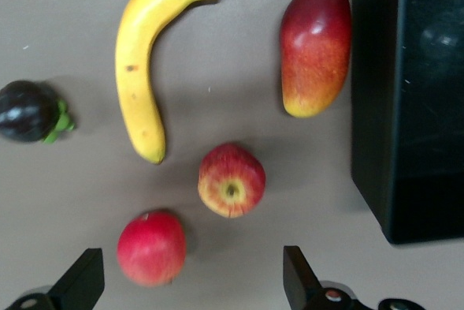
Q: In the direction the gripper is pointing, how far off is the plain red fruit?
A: 15.0 cm
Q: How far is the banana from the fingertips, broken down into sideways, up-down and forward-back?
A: left 5.9 cm, up 12.0 cm, forward 13.0 cm
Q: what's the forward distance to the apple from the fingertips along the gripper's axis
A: 13.2 cm
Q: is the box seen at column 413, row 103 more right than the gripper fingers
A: yes
